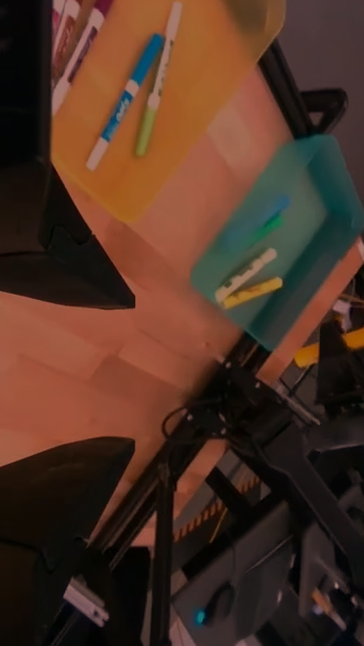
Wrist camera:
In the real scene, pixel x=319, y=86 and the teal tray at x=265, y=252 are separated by 54 inches, point to point.
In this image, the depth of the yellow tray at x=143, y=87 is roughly 14 inches.
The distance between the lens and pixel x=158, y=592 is 19 inches.
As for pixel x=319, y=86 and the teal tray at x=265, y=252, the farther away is pixel x=319, y=86.
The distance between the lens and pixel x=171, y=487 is 22 inches.
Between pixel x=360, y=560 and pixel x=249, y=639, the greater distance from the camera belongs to pixel x=249, y=639.
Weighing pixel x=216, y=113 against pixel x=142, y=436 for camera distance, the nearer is pixel x=216, y=113.
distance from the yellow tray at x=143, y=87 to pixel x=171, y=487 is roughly 21 inches
